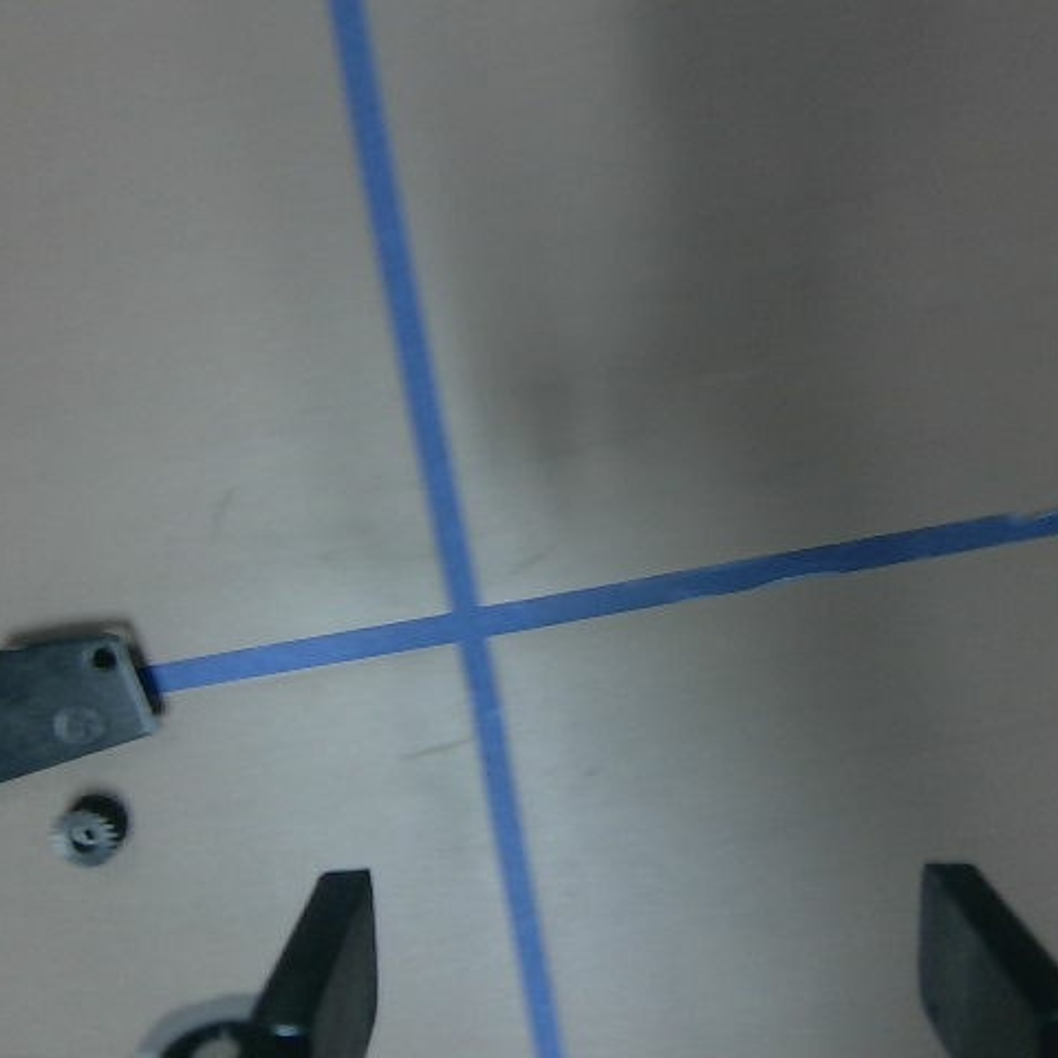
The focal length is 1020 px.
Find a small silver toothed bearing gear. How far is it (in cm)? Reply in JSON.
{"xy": [89, 832], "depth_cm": 34.0}
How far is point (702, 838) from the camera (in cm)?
35.0
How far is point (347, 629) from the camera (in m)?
0.33
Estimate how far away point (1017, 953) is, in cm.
12.1
